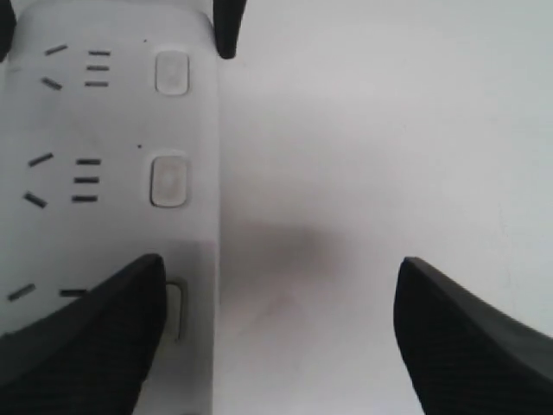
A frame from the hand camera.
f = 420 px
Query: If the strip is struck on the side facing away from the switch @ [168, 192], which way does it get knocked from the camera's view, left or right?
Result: Right.
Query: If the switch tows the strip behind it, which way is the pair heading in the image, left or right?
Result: Right.
